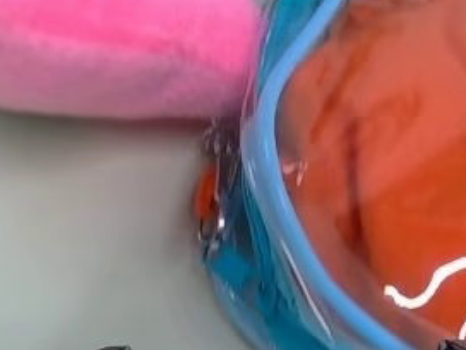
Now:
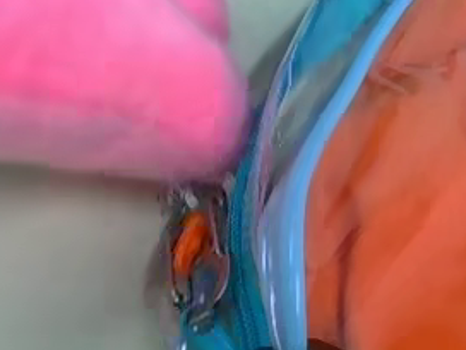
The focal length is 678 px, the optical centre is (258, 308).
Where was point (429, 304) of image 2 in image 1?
[450, 185]
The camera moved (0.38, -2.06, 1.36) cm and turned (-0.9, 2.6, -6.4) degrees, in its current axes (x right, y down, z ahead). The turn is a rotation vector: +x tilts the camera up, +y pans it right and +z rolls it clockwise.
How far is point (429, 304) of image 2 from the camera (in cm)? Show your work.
Match in image 1: (450, 185)
Lens distortion: small
Without the rotation = (450, 185) rotated by (0.9, -2.6, 6.4) degrees = (431, 196)
Parallax in y = 196 − 304 = -108 px
Pixels from centre = 196 − 308 = -112 px
Depth = (focal length × move down − pixels from centre × move ahead) ÷ parallax = (678 × (-2.06) − (-112) × 1.36) ÷ (-108) = (-1396.68 − (-152.32)) ÷ (-108) = -1244.36 ÷ (-108) = 11.5 cm
